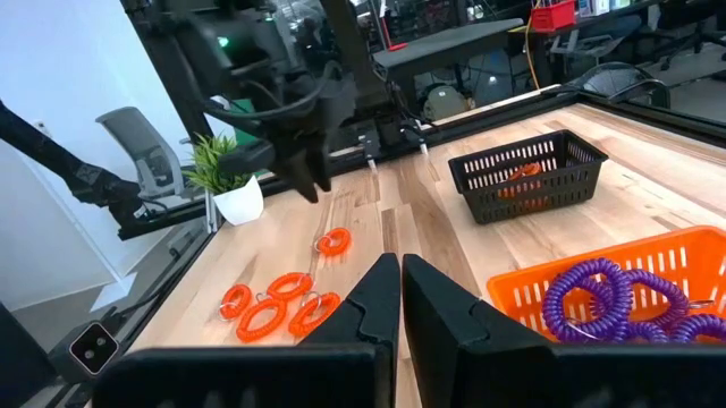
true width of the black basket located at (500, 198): 0.152 metres
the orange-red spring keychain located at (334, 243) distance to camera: 0.509 metres
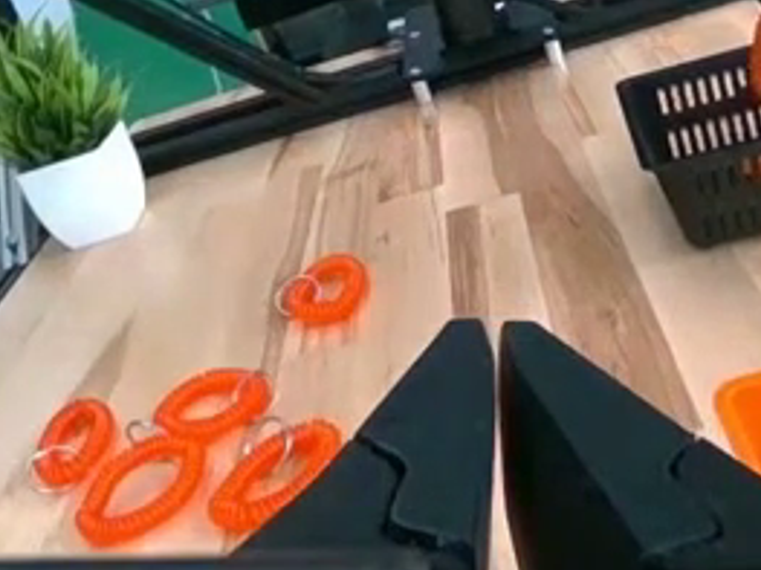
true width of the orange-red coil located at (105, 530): 0.057 metres
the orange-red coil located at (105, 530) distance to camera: 0.377 metres
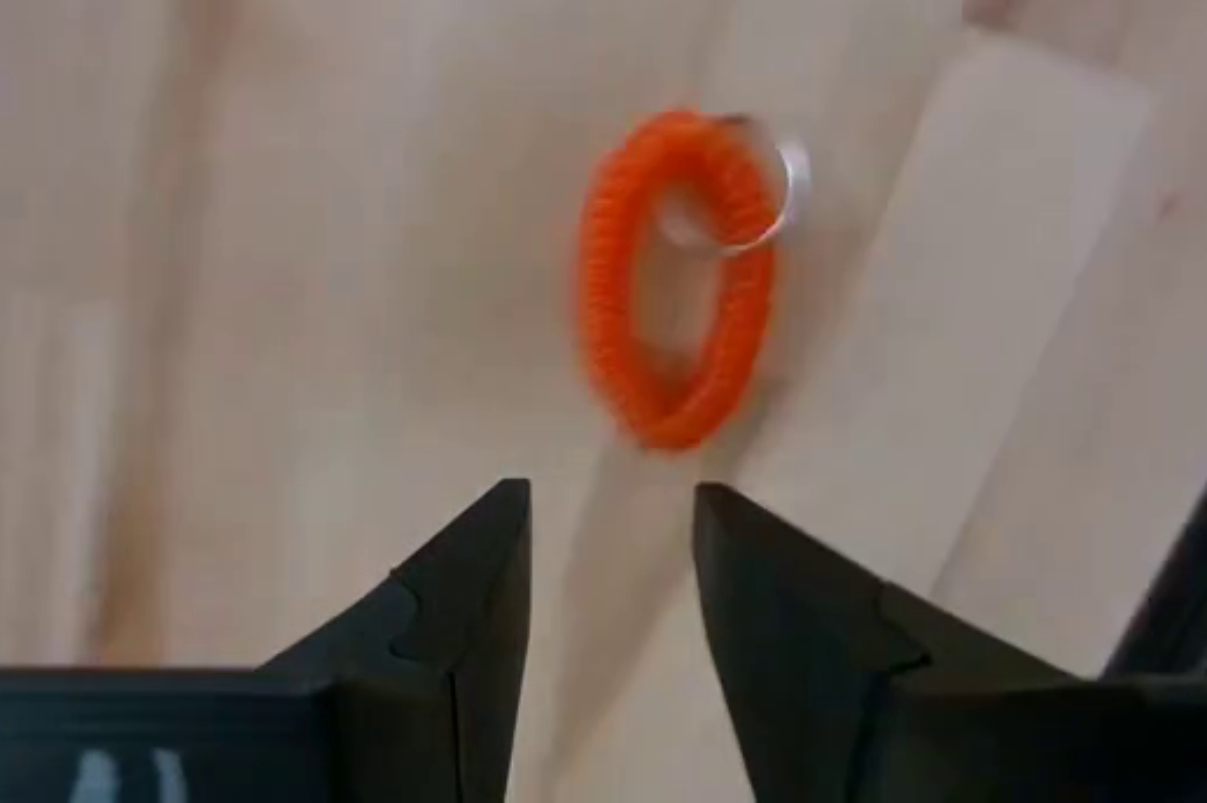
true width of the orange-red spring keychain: 0.036 metres
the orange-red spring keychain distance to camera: 0.131 metres
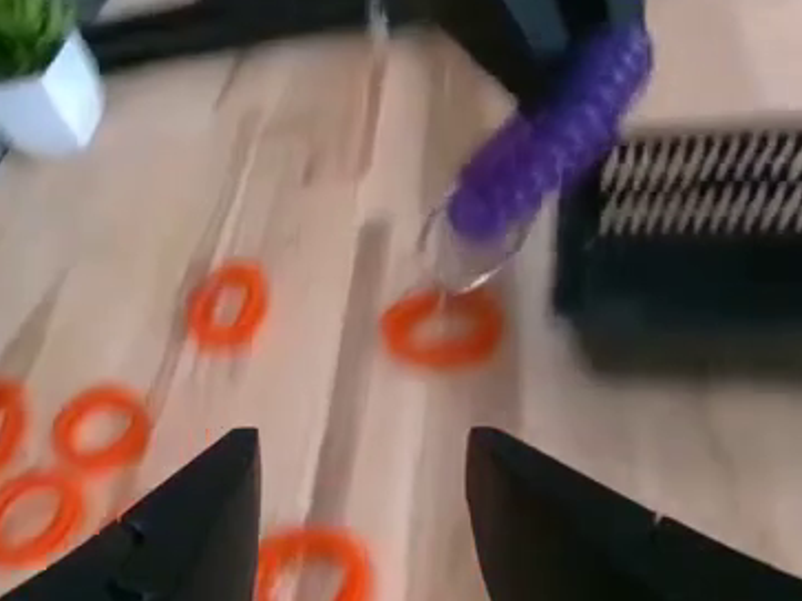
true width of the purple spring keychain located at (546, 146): 0.012 metres
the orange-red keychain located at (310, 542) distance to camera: 0.295 metres
